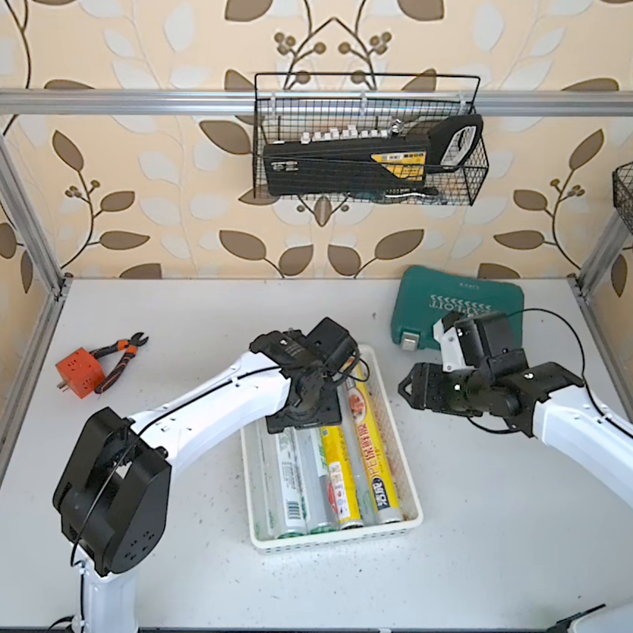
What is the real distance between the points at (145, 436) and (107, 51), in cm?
68.5
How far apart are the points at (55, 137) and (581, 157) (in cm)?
96.0
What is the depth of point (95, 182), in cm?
107.9
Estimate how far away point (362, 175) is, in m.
0.86
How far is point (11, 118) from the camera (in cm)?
97.7
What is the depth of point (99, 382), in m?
1.03
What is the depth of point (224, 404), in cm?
55.9
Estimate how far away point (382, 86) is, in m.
0.92
